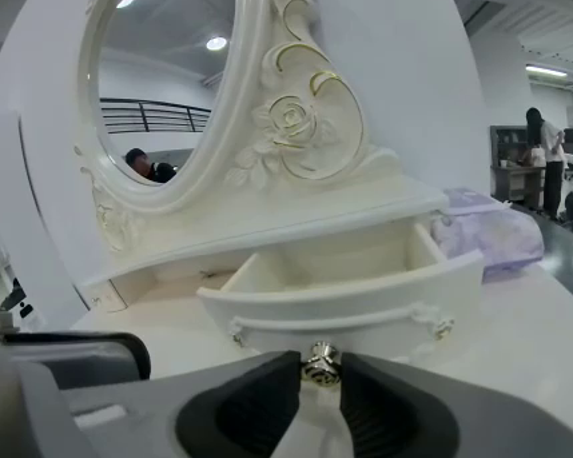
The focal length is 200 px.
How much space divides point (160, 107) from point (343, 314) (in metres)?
6.105

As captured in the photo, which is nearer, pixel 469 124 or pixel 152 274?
pixel 469 124

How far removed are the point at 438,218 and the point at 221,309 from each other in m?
0.196

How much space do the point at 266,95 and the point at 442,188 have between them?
0.917 ft

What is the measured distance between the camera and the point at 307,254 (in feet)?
0.628

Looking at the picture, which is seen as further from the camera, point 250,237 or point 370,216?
point 250,237

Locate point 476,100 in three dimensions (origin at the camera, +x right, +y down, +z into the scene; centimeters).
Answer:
(25.8, -19.8, 19.2)

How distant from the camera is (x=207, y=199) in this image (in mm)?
340

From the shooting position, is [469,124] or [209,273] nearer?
[469,124]

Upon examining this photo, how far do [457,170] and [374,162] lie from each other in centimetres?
13.4

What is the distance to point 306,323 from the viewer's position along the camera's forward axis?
0.105 m

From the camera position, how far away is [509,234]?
112 mm

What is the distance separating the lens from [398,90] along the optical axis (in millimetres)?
217

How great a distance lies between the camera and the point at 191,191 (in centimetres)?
33.3

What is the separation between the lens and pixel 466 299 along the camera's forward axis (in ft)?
0.266

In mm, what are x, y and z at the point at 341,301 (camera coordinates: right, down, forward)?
(28, 37, 96)

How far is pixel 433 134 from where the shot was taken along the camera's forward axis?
0.224m

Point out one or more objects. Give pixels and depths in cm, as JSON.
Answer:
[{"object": "pulled-out drawer", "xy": [354, 298], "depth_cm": 9.4}, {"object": "small metal knob", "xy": [321, 366], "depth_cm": 9.2}]
